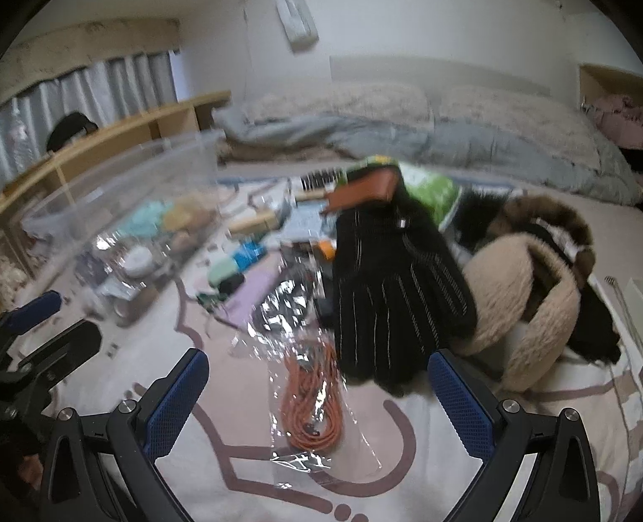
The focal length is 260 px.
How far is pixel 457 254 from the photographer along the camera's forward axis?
297 millimetres

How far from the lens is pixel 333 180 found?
0.501 m

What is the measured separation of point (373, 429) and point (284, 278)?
8.15 inches

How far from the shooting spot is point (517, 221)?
0.789 feet

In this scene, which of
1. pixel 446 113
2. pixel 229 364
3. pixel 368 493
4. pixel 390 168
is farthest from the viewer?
pixel 446 113

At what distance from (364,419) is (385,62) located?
1324 mm

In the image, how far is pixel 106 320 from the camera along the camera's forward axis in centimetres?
29.9

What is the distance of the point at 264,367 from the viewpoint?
0.757ft

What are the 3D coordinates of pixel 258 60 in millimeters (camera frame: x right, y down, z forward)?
(-322, -1054, 1014)

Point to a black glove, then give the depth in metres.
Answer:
(397, 281), 0.219 metres

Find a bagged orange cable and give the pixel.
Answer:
(317, 402)

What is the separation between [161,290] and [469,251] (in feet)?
1.498

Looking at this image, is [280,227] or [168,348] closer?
[168,348]

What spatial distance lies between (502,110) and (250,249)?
3.078 ft

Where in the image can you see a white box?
(640, 298)

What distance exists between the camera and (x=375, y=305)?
0.722ft

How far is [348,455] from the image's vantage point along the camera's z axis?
0.153m

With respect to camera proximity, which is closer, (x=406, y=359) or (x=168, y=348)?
(x=406, y=359)

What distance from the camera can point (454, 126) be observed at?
2.214 ft

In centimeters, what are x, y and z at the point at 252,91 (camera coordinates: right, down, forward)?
(-36.5, -91.8, 113.7)
